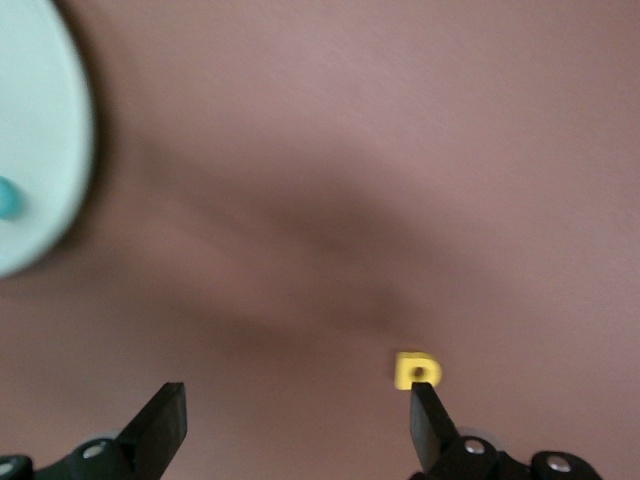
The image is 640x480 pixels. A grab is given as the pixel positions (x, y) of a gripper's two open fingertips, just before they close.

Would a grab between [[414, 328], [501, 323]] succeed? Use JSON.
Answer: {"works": false, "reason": "misses"}

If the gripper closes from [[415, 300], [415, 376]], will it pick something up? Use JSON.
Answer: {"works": false, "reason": "slips"}

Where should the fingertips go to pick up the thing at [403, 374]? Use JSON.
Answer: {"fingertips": [[378, 378], [453, 357]]}

